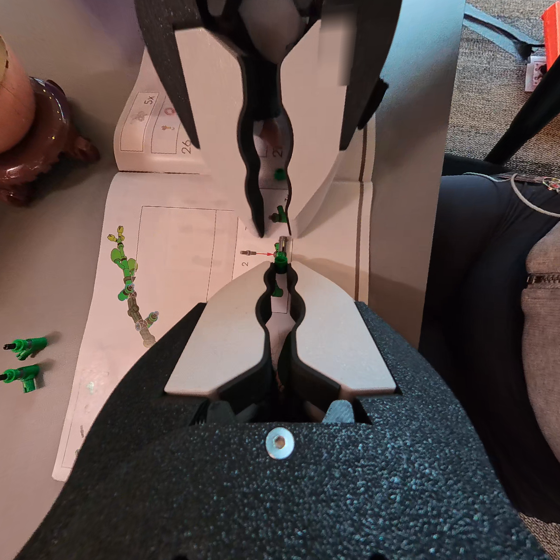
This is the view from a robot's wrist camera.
Point [212, 137] is how far from the camera? Reply in plain English. Measured from the camera, point [212, 137] is 0.110 m away.
Give me the depth of the short grey pin near [283, 242]. Reply in plain English. The depth of the short grey pin near [283, 242] is 0.147 m.
Tell which is farther away: point [180, 85] or the open instruction booklet near [181, 242]. Reply in plain English. Between point [180, 85] and the open instruction booklet near [181, 242], the more distant from the lens is the open instruction booklet near [181, 242].
How distant is the short grey pin near [283, 242] from the brown pot stand near [36, 136]? Reply in plain English. The distance separating the brown pot stand near [36, 136] and the short grey pin near [283, 242] is roughly 0.167 m.
how far away is the brown pot stand near [36, 136] from the camera in this shot
Reply in plain English. Looking through the camera, the brown pot stand near [36, 136] is about 0.146 m away.
